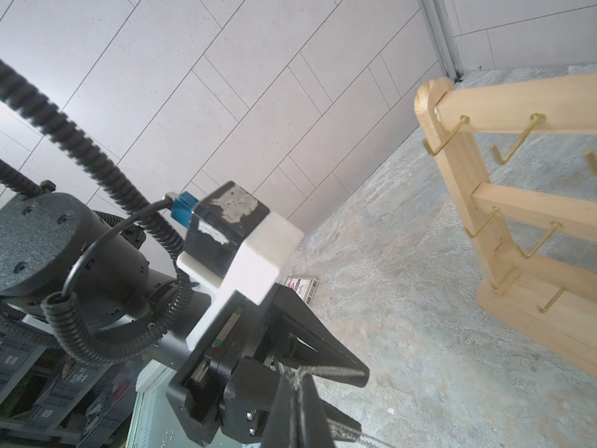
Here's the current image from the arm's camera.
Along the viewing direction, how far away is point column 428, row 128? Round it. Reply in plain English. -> Close to 0.19 metres.
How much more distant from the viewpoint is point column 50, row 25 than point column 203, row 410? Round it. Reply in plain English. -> By about 0.31 metres.
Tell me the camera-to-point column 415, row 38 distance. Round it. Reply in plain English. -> It's 0.64 metres away.
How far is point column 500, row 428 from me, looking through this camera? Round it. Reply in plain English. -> 0.26 metres from the camera.
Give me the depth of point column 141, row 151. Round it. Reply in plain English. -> Looks like 0.57 metres.
